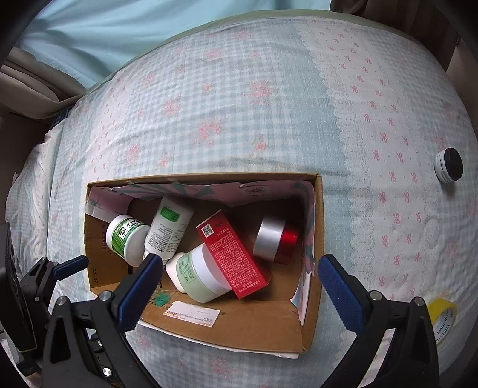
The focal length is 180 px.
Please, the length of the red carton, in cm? 10.2
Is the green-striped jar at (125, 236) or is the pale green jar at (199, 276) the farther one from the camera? green-striped jar
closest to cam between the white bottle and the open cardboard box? open cardboard box
